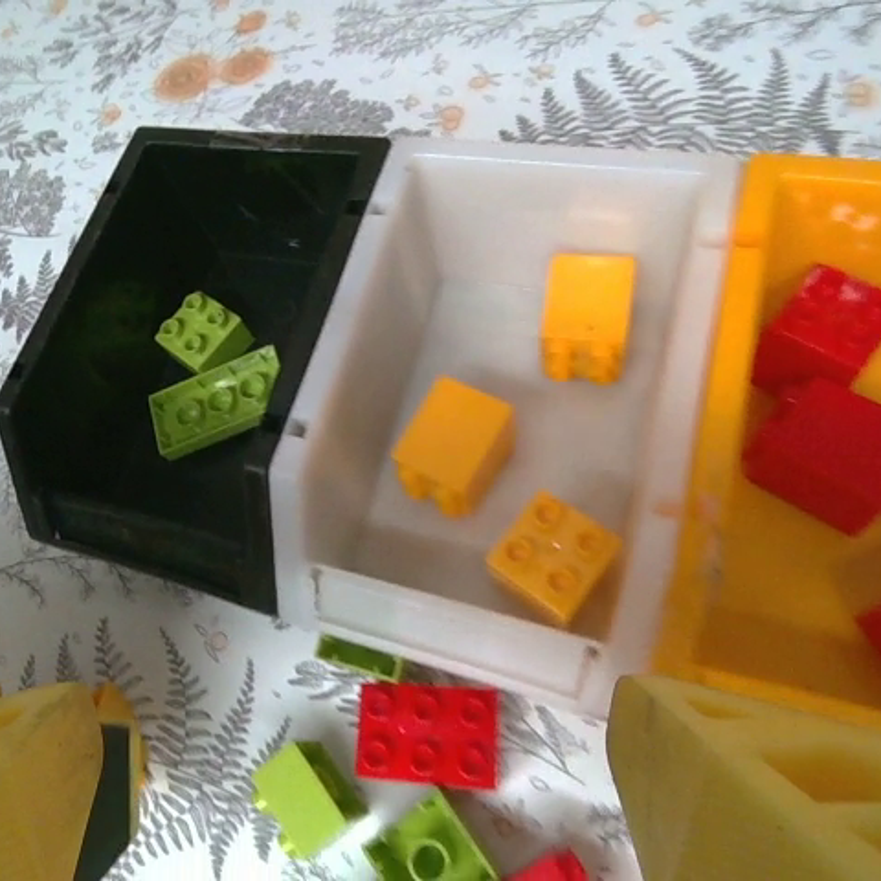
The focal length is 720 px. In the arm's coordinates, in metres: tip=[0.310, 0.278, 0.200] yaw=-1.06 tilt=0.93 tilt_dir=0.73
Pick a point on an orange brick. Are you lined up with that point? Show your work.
Orange brick: pixel (456, 445)
Where the gripper would land, going straight down: (489, 760)
Gap right in the image ≈ 0.000 m
Gap up in the image ≈ 0.107 m
Image right, in the arm's axes = (cos(yaw), sin(yaw)) = (cos(-1.06), sin(-1.06)) = (0.489, -0.872)
Image up, in the arm's axes = (-sin(yaw), cos(yaw)) = (0.872, 0.489)
Move = gap right × image right + gap up × image up = 0.000 × (0.489, -0.872) + 0.107 × (0.872, 0.489) = (0.093, 0.052) m
New position = tip + move = (0.310, 0.278) + (0.093, 0.052) = (0.403, 0.330) m
Distance to move = √(0.093² + 0.052²) = 0.107 m
Lined up (within 0.02 m)? 0.107 ≥ 0.02, so no
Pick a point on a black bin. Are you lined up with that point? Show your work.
Black bin: pixel (232, 215)
Where the gripper would land, going straight down: (489, 760)
Gap right in the image ≈ -0.093 m
Gap up in the image ≈ 0.237 m
Image right, in the arm's axes = (cos(yaw), sin(yaw)) = (cos(-1.06), sin(-1.06)) = (0.489, -0.872)
Image up, in the arm's axes = (-sin(yaw), cos(yaw)) = (0.872, 0.489)
Move = gap right × image right + gap up × image up = -0.093 × (0.489, -0.872) + 0.237 × (0.872, 0.489) = (0.161, 0.197) m
New position = tip + move = (0.310, 0.278) + (0.161, 0.197) = (0.471, 0.475) m
Distance to move = √(0.161² + 0.197²) = 0.254 m
Lined up (within 0.02 m)? 0.254 ≥ 0.02, so no
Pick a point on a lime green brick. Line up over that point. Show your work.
Lime green brick: pixel (206, 334)
Where the gripper would land, going straight down: (489, 760)
Gap right in the image ≈ -0.109 m
Gap up in the image ≈ 0.182 m
Image right, in the arm's axes = (cos(yaw), sin(yaw)) = (cos(-1.06), sin(-1.06)) = (0.489, -0.872)
Image up, in the arm's axes = (-sin(yaw), cos(yaw)) = (0.872, 0.489)
Move = gap right × image right + gap up × image up = -0.109 × (0.489, -0.872) + 0.182 × (0.872, 0.489) = (0.105, 0.184) m
New position = tip + move = (0.310, 0.278) + (0.105, 0.184) = (0.415, 0.462) m
Distance to move = √(0.105² + 0.184²) = 0.212 m
Lined up to begin with (within 0.02 m)? 0.212 ≥ 0.02, so no
